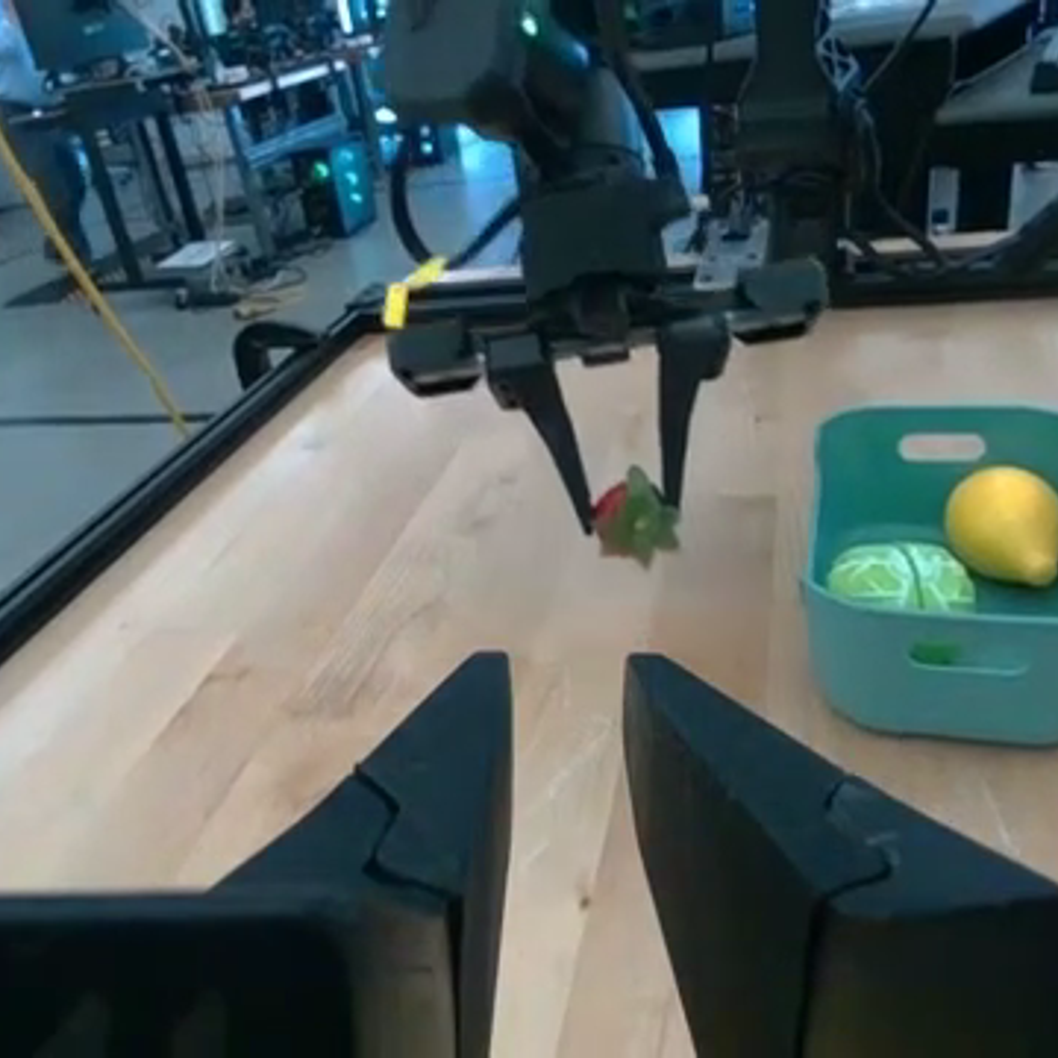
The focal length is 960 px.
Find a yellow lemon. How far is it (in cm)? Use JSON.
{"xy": [1003, 518], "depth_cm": 36.6}
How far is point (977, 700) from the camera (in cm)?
30.3
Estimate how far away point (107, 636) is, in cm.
46.0
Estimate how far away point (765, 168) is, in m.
0.662
